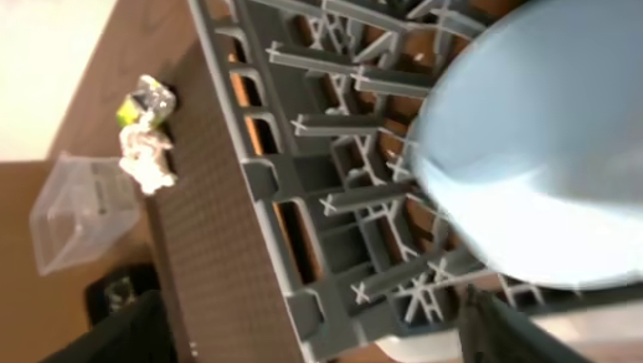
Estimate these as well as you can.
Estimate the distance from the camera to the small light blue bowl located at (564,141).
about 14.1 centimeters
Depth estimate for point (114,325), please.
about 7.4 centimeters
Guess how far point (35,177) is from the lens.
about 105.5 centimeters
Okay, how far behind point (201,320) does point (49,240) sit?
about 25.2 centimeters
